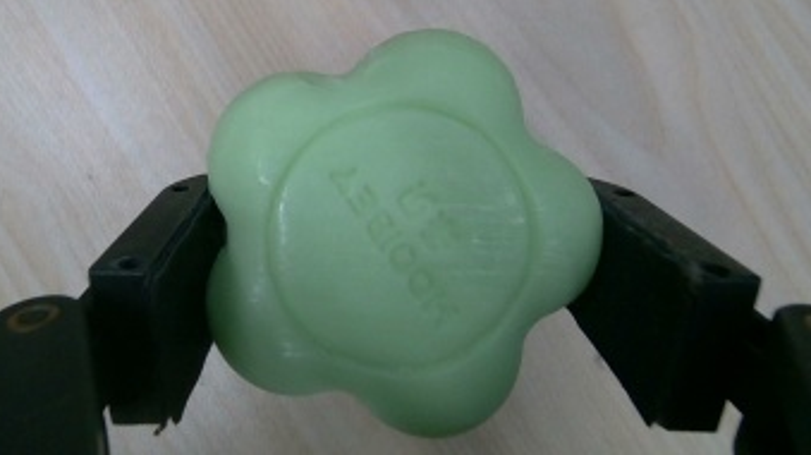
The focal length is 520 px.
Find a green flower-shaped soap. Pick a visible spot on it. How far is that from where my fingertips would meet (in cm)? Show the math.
Where the fingertips would meet: at (382, 197), depth ≈ 11.2 cm
Green flower-shaped soap: at (415, 221), depth ≈ 7.1 cm
Ahead = object depth - fingertip depth = 7.1 - 11.2 = -4.1 cm
Right of the fingertips ≈ 0.1 cm
Down from the fingertips ≈ 0.1 cm
Straight-line distance = √(ahead² + right² + down²) = √((-4.1)² + 0.1² + 0.1²) = 4.1 cm
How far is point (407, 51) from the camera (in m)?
0.08
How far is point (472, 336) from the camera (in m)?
0.07
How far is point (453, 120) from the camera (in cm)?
7.2
